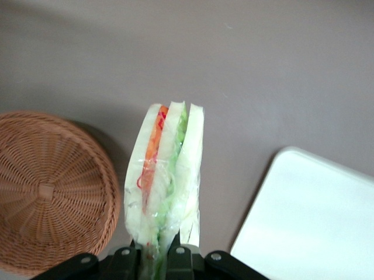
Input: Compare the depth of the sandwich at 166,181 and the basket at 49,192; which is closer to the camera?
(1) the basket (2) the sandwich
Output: (2)
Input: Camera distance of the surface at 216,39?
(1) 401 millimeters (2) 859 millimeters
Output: (1)
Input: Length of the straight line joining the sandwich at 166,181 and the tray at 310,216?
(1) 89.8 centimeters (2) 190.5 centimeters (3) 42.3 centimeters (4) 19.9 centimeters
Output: (3)
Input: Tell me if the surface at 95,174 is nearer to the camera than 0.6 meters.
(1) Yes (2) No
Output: (1)
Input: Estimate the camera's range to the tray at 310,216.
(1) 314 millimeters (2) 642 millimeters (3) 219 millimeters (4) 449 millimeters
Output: (4)
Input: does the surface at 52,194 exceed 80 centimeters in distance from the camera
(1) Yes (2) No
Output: (2)
